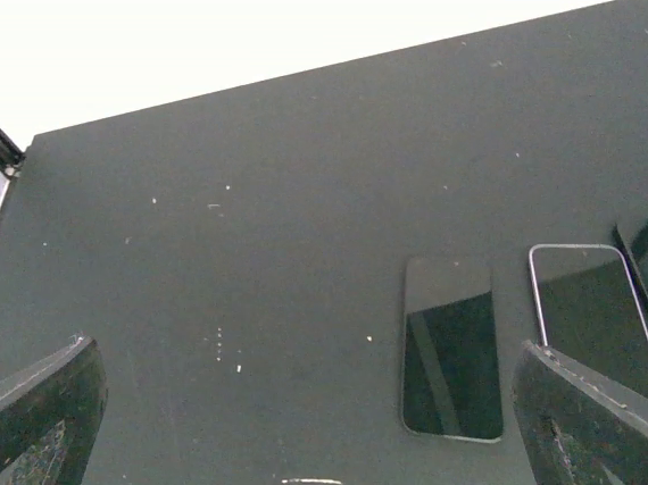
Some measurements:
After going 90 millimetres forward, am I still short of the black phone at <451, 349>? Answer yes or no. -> Yes
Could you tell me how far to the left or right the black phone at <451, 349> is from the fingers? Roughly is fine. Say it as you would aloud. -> One hundred ten millimetres right
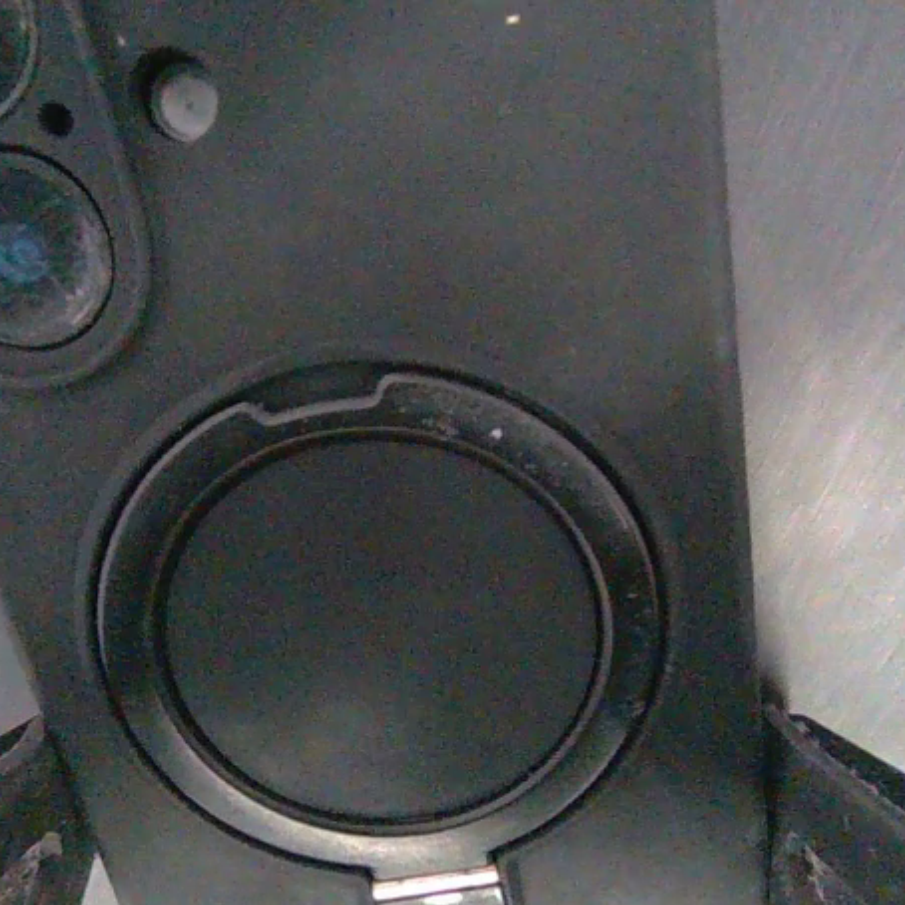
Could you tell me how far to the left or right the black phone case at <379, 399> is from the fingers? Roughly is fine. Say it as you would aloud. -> Four millimetres left
